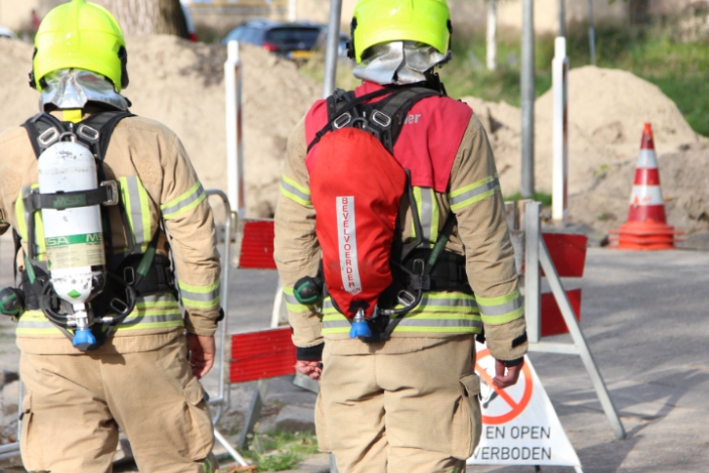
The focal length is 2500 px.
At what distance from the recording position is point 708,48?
64469 millimetres

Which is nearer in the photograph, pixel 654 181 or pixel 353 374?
pixel 353 374

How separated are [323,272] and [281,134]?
66.6 feet

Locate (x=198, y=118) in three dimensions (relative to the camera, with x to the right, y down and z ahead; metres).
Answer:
(-1.70, -1.28, 27.21)

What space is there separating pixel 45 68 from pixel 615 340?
29.3 feet

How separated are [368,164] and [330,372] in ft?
2.38

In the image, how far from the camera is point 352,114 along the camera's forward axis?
630 centimetres

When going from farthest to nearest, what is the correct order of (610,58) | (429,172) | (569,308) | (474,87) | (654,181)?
1. (610,58)
2. (474,87)
3. (654,181)
4. (569,308)
5. (429,172)

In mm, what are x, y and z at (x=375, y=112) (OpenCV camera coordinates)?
(53, -310, 6250)

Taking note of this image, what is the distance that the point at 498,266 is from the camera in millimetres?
6283

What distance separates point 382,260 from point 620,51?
61.6 m

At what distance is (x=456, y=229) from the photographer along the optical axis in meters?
6.44

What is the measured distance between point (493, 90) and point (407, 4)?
35255 millimetres

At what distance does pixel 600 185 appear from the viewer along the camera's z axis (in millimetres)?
27311

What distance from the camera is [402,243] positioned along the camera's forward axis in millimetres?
6351

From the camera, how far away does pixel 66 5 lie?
695 cm

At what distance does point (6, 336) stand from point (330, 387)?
8.58 metres

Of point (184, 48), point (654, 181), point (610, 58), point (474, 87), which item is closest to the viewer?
point (654, 181)

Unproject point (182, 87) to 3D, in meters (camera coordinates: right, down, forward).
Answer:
(-1.90, -1.64, 27.55)

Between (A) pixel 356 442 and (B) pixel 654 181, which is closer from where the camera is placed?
(A) pixel 356 442

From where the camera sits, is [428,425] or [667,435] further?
[667,435]

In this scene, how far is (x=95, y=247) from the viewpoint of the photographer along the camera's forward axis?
20.9 ft

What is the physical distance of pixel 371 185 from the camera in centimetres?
603
